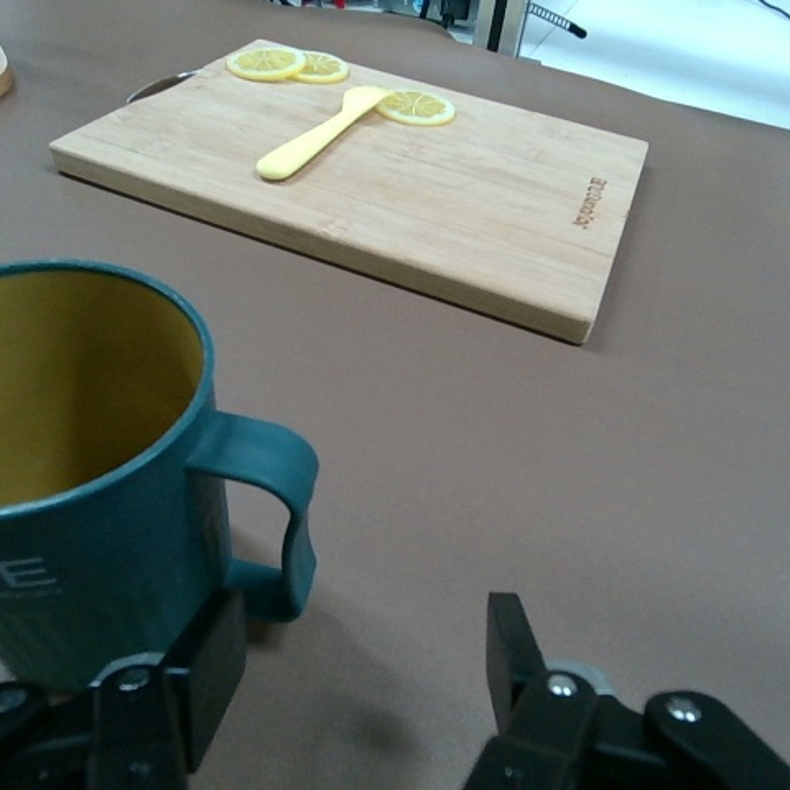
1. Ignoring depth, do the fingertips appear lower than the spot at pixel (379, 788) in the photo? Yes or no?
No
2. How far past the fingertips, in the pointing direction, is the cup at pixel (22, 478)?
3.6 centimeters
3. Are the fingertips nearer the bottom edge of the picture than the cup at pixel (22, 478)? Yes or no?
Yes
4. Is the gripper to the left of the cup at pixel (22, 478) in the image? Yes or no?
No
